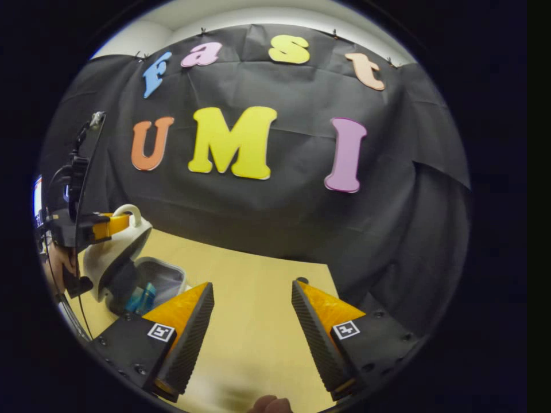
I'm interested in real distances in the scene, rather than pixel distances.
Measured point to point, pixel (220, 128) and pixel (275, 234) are 57.2 cm apart.
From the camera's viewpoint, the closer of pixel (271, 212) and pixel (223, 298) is pixel (223, 298).
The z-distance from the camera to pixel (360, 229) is 80.1 cm.
